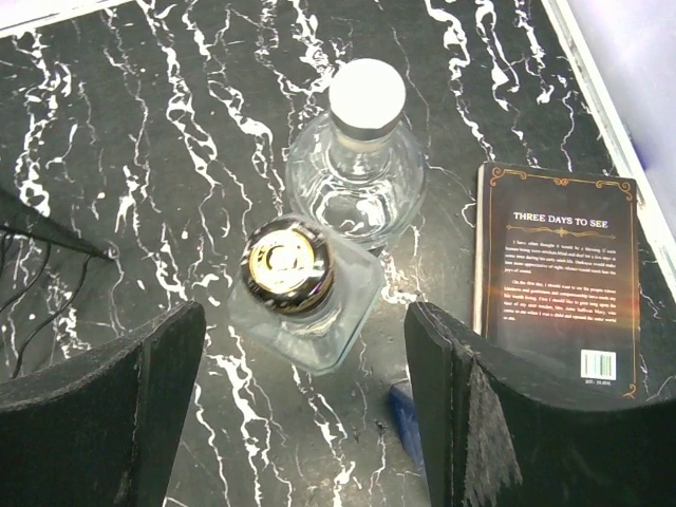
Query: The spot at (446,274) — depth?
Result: approximately 419 mm
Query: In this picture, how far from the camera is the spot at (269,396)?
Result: approximately 397 mm
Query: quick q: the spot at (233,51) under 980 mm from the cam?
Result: yes
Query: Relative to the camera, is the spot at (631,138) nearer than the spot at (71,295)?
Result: no
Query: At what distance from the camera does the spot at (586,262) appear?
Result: approximately 410 mm
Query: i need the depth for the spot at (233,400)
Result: approximately 396 mm
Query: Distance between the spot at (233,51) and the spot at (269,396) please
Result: approximately 336 mm
